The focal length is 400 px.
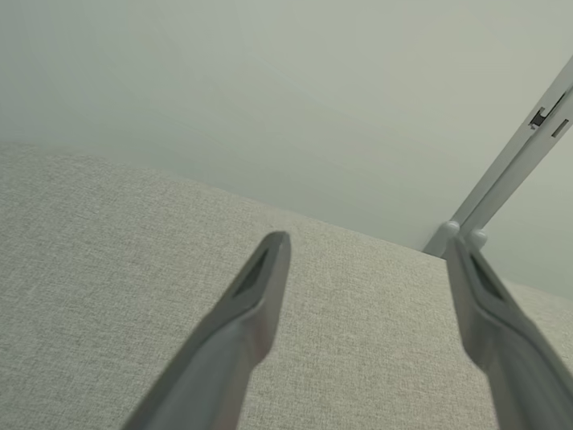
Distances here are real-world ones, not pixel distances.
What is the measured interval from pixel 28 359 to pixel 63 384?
25mm

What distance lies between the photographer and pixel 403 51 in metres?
0.532

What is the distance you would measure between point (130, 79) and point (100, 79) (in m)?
0.046

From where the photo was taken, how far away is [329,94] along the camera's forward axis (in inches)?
23.16

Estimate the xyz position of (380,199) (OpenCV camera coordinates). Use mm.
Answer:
(171, -28, 693)

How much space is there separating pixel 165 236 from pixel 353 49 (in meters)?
0.376

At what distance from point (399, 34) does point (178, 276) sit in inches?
16.97

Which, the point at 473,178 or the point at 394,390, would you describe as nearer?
the point at 394,390

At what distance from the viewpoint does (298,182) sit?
2.279 ft

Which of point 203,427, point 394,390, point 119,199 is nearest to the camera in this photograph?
point 203,427

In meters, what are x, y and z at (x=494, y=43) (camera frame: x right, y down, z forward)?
(0.285, -0.239, 0.502)

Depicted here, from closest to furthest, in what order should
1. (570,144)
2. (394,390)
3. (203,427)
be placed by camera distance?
1. (203,427)
2. (394,390)
3. (570,144)

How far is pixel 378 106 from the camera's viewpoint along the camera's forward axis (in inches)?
23.10

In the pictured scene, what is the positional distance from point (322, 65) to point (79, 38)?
1.112 ft

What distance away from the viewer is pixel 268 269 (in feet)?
0.303

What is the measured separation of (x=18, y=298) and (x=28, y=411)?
0.075m

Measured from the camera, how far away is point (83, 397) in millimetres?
229

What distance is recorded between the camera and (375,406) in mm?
260

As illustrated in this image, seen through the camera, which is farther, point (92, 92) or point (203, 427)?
point (92, 92)

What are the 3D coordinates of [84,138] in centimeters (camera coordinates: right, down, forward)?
(-32.3, -12.4, 69.5)

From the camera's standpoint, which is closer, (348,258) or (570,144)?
(348,258)

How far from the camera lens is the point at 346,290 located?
335 mm

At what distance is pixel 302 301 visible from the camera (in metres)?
0.313
